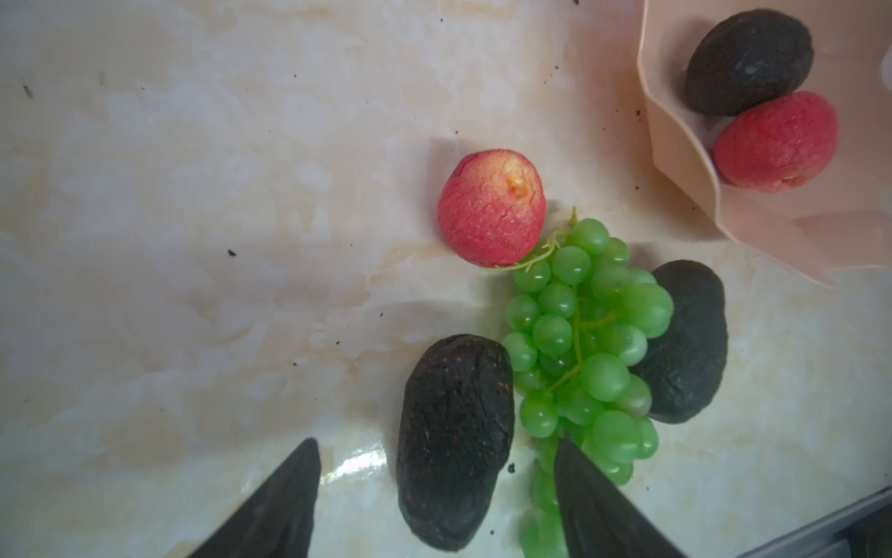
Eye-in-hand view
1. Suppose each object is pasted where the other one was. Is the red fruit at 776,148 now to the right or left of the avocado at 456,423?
Left
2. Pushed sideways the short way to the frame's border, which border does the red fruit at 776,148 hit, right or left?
Right
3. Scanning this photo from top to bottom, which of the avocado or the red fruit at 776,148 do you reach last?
The avocado
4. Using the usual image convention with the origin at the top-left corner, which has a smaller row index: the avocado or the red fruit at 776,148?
The red fruit
